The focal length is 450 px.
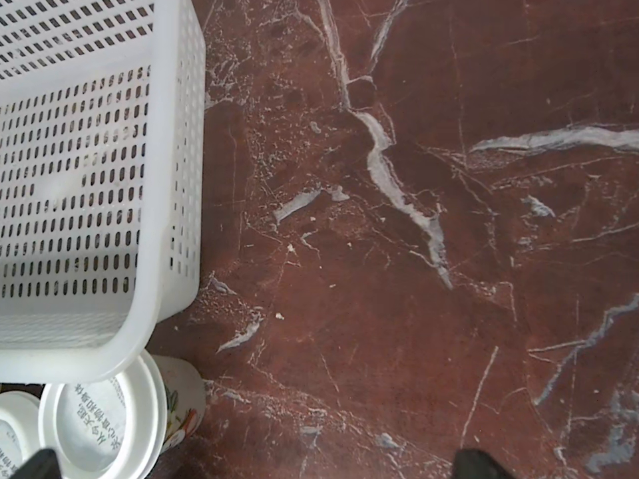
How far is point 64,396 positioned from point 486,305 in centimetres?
22.8

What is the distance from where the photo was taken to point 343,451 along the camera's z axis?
10.15 inches

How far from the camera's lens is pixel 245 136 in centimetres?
30.9

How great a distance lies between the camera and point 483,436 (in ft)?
0.797

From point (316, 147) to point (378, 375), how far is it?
0.135 meters

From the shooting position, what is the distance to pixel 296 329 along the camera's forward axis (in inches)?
10.89

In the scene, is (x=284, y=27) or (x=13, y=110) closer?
(x=284, y=27)

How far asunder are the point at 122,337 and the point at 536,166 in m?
0.225

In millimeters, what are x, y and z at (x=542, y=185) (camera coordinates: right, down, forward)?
(115, -27, 256)

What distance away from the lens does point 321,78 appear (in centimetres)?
30.1

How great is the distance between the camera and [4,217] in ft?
1.155

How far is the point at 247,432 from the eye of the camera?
10.74 inches

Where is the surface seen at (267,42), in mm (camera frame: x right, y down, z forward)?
(-39, -134, 319)

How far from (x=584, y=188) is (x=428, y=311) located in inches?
3.84

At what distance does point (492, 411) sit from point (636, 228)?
0.355 ft

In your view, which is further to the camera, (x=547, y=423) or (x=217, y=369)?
(x=217, y=369)

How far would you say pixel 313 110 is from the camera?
11.75 inches

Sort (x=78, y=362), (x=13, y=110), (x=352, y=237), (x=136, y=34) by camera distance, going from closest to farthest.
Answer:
(x=78, y=362)
(x=352, y=237)
(x=136, y=34)
(x=13, y=110)

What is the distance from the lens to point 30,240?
339 mm

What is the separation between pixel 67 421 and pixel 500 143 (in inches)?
10.81

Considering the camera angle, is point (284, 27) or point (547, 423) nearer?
point (547, 423)

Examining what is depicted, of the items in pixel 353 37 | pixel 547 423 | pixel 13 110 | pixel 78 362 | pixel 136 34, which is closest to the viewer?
pixel 78 362

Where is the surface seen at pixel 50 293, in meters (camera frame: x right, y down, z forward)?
(-0.210, 0.039, 0.324)
